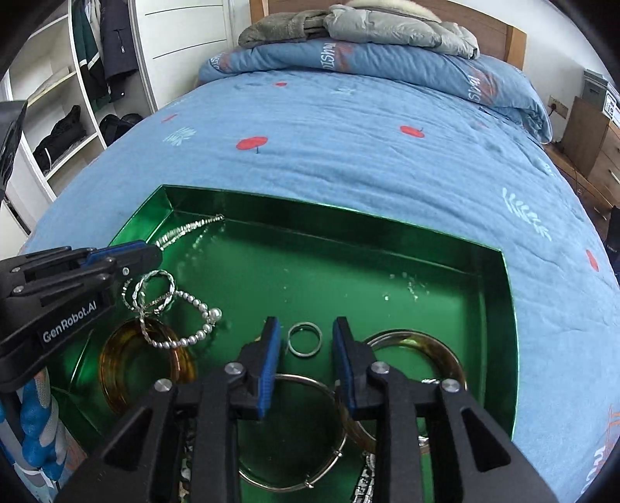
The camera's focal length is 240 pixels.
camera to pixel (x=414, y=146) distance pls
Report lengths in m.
about 0.289 m
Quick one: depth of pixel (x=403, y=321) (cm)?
about 14.0 cm
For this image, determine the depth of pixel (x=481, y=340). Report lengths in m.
about 0.125 m
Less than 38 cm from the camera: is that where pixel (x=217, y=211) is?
yes
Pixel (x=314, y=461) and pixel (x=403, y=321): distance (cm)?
about 10.0 cm
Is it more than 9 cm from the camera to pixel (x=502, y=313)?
yes
